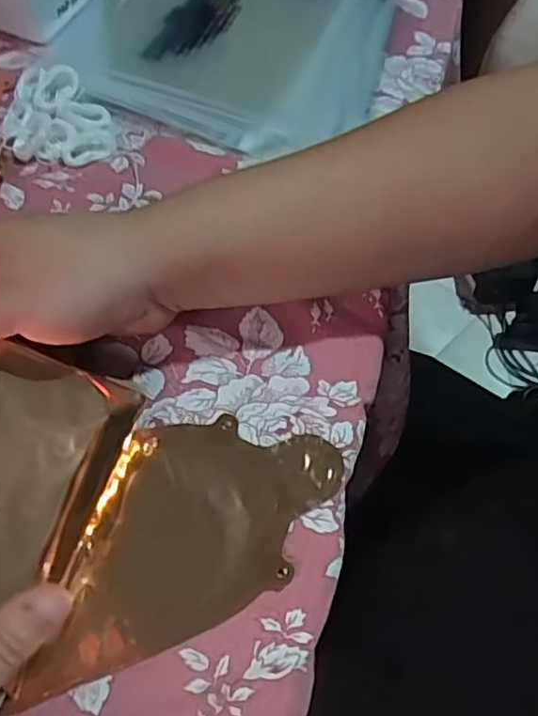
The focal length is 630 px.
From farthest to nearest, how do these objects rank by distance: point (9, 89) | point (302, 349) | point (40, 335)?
point (9, 89), point (302, 349), point (40, 335)

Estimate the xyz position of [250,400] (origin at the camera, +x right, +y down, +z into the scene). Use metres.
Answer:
(-0.011, 0.026, 0.380)

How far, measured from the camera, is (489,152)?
1.098 ft

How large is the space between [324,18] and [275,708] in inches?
20.45

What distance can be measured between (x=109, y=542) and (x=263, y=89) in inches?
13.83

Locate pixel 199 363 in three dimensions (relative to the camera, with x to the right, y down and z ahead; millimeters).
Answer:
(-42, 3, 391)

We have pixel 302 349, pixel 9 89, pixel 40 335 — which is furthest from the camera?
pixel 9 89

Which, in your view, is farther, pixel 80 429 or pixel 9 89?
pixel 9 89

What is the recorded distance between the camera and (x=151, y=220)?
31.7 centimetres

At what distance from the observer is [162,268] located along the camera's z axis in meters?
0.320

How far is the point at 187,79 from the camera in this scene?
490mm

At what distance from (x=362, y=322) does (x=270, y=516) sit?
0.140m

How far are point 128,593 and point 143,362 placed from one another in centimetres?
13.5

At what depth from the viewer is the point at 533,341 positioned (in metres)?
0.771

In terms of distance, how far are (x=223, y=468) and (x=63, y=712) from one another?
13.8 centimetres

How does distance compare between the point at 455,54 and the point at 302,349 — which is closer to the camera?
the point at 302,349

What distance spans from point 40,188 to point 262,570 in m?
0.309

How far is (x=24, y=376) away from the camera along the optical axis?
34.0 centimetres

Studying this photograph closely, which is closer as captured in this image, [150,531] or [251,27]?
[150,531]

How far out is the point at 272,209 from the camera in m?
0.320

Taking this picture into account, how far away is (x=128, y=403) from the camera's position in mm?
345

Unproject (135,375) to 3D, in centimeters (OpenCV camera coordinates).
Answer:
(-8.0, 1.1, 38.6)

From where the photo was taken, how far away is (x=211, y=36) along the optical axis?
0.523 meters
